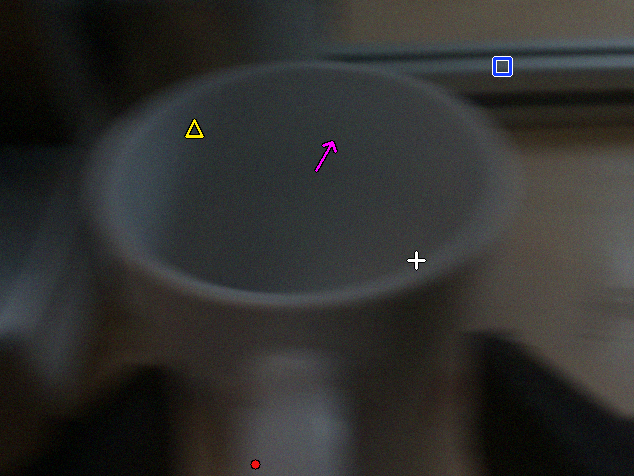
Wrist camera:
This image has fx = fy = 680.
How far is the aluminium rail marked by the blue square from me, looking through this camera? 0.293 metres
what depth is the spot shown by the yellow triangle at 0.161 metres
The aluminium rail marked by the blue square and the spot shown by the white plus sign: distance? 0.150 metres
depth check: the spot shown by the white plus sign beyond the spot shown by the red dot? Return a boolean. true
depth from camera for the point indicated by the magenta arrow 0.174 metres
